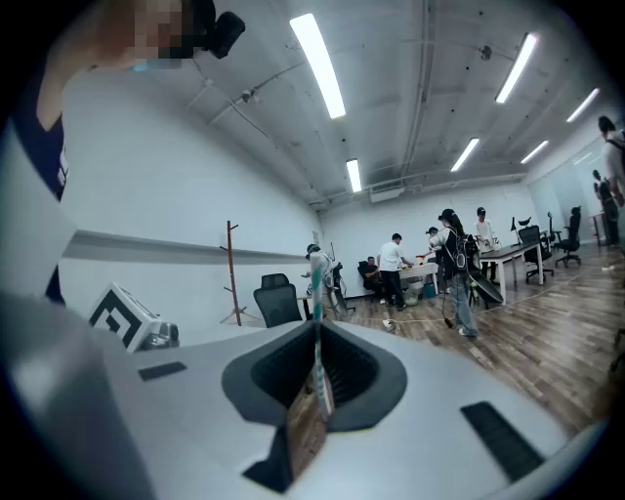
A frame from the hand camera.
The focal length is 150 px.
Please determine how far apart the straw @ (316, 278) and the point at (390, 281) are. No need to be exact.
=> They're about 323 cm apart.
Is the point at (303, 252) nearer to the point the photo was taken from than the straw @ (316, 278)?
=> nope
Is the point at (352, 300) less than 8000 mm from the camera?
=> yep
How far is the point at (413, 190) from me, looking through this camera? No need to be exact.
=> Maybe 357 cm.
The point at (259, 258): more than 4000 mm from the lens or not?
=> nope
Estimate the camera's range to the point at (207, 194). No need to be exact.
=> It's about 125 cm away.
